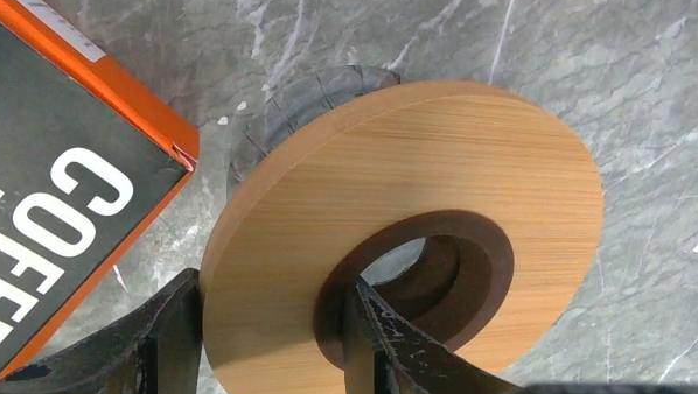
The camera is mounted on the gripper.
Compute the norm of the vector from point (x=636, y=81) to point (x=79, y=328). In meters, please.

0.316 meters

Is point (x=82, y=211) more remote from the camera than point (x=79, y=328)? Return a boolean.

false

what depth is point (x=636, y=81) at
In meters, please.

0.281 meters

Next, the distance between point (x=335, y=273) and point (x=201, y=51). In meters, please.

0.128 meters

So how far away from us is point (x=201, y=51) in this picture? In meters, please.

0.211 meters

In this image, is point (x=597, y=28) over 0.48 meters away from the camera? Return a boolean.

false

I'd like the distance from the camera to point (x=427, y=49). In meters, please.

0.241 meters

